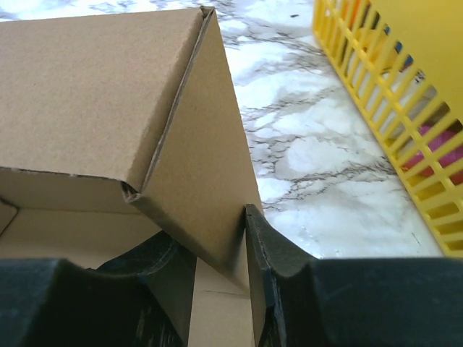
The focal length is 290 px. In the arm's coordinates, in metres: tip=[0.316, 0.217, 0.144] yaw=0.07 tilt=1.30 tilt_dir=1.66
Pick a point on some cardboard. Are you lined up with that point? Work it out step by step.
Cardboard: at (121, 126)
Where the gripper would land if it went straight down: (221, 212)
Error right in the image ≈ -0.016 m
Error up in the image ≈ -0.004 m
Image right, in the arm's axes = (cos(yaw), sin(yaw)) = (cos(0.07), sin(0.07)) = (0.998, 0.070)
Image up, in the arm's axes = (-sin(yaw), cos(yaw)) = (-0.070, 0.998)
Move = error right · image right + error up · image up = -0.016 · (0.998, 0.070) + (-0.004) · (-0.070, 0.998) = (-0.016, -0.005) m
Target = tip + move = (0.316, 0.217) + (-0.016, -0.005) = (0.300, 0.212) m
Distance to move = √((-0.016)² + (-0.005)²) = 0.017 m
Lined up (within 0.02 m)? 0.017 < 0.02, so yes
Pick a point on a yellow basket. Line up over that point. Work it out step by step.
Yellow basket: at (394, 50)
Where the gripper would land if it went straight down: (221, 212)
Error right in the image ≈ 0.135 m
Error up in the image ≈ 0.141 m
Image right, in the arm's axes = (cos(yaw), sin(yaw)) = (cos(0.07), sin(0.07)) = (0.998, 0.070)
Image up, in the arm's axes = (-sin(yaw), cos(yaw)) = (-0.070, 0.998)
Move = error right · image right + error up · image up = 0.135 · (0.998, 0.070) + 0.141 · (-0.070, 0.998) = (0.125, 0.150) m
Target = tip + move = (0.316, 0.217) + (0.125, 0.150) = (0.441, 0.367) m
Distance to move = √(0.125² + 0.150²) = 0.195 m
Lined up to begin with (within 0.02 m)? 0.195 ≥ 0.02, so no
